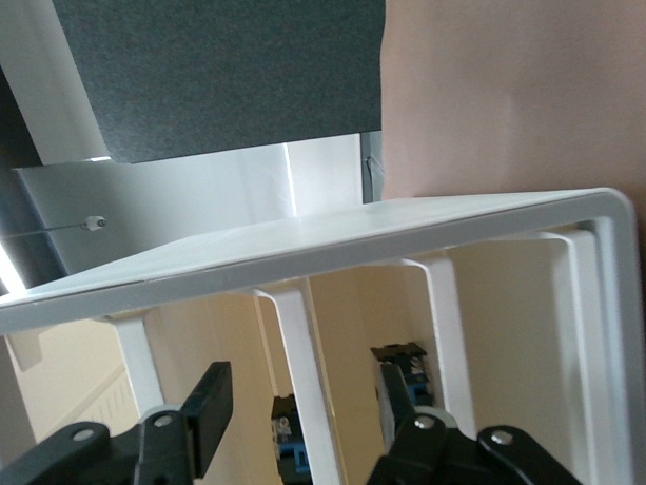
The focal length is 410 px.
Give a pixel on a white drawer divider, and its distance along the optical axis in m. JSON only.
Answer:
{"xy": [299, 354], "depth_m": 0.175}

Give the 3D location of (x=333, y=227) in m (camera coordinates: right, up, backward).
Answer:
(0.006, 0.009, -0.235)

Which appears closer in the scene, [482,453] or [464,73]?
[482,453]

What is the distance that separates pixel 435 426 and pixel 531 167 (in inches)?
7.85

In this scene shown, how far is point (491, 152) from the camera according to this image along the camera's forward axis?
300 millimetres

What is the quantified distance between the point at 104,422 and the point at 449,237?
233mm

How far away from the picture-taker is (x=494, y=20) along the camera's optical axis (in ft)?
0.885

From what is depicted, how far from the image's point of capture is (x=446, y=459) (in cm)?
10.4

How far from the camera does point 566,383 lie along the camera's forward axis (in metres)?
0.210

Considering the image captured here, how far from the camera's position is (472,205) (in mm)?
203

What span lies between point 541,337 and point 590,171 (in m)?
0.093

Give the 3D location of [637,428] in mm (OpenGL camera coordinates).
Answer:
(146, -87, -187)

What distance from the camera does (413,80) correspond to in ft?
1.450

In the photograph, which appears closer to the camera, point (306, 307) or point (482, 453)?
point (482, 453)

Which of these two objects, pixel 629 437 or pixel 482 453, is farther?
pixel 629 437

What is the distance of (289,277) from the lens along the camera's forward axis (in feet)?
0.544

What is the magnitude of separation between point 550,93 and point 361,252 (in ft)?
0.506

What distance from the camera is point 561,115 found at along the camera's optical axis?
22.0cm
